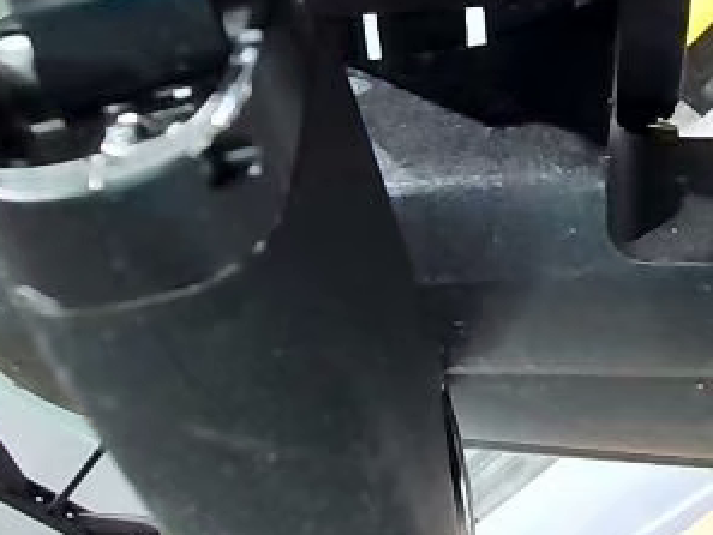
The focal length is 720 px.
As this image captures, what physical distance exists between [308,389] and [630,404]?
1.87 inches

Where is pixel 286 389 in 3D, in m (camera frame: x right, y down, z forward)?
(-0.007, 0.012, 0.077)

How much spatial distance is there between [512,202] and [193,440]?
4.7cm

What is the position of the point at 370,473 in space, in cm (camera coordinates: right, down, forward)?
(0.2, 2.4, 8.9)

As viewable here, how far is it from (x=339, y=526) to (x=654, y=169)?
0.063 m

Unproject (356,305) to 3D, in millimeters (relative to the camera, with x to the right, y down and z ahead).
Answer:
(0, 4, 78)

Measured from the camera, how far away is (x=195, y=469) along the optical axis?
8.7 cm

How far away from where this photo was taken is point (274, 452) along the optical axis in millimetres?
83

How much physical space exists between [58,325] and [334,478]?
3.5cm

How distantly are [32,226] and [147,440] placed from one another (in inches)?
1.16

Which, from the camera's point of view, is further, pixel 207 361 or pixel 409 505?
pixel 409 505

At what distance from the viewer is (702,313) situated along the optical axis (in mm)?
87

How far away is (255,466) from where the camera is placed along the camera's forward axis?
8.5 centimetres

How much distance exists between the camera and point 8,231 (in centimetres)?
6.7

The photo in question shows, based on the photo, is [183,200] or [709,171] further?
[709,171]

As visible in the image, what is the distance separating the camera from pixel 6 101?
0.231 feet

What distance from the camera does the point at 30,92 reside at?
2.73 inches

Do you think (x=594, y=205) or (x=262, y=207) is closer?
(x=262, y=207)

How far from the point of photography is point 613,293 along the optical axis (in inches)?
3.47

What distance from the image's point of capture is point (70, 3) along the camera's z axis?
0.205 ft

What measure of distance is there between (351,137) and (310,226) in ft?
0.034
